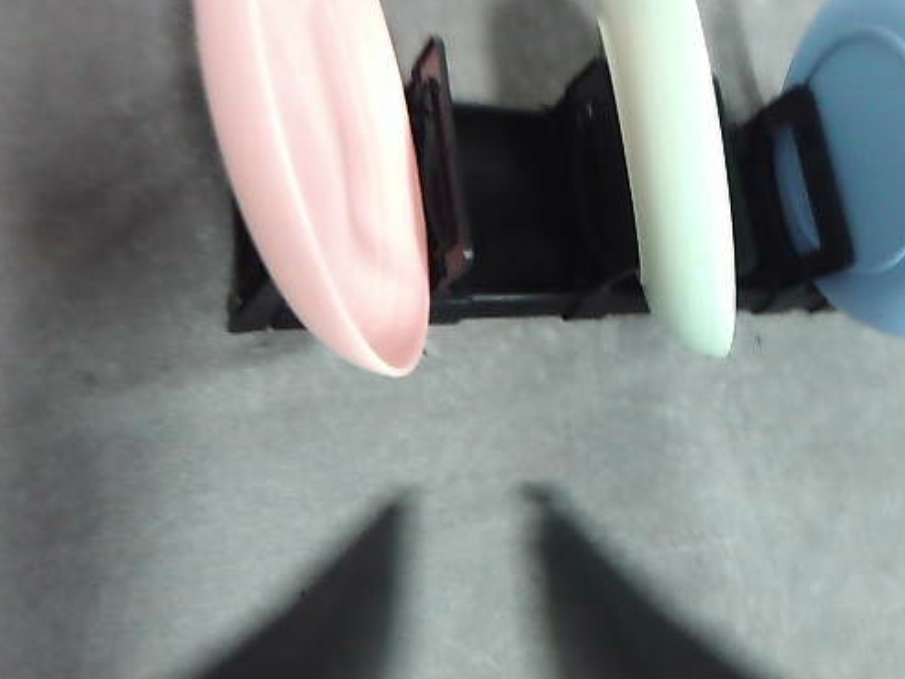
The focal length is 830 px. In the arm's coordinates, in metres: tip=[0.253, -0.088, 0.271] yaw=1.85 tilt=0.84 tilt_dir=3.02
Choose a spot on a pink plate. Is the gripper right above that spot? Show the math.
Pink plate: pixel (303, 89)
Going straight down, the gripper lands at: (225, 608)
Error right in the image: about -0.004 m
Error up in the image: about 0.186 m
Image right, in the arm's axes = (cos(yaw), sin(yaw)) = (cos(1.85), sin(1.85)) = (-0.276, 0.961)
Image up, in the arm's axes = (-sin(yaw), cos(yaw)) = (-0.961, -0.276)
Move = error right * image right + error up * image up = -0.004 * (-0.276, 0.961) + 0.186 * (-0.961, -0.276) = (-0.178, -0.055) m
Goal = tip + move = (0.253, -0.088) + (-0.178, -0.055) = (0.075, -0.143) m
Length of the move = sqrt((-0.178)^2 + (-0.055)^2) = 0.186 m
Lined up (within 0.02 m)? 0.186 >= 0.02, so no
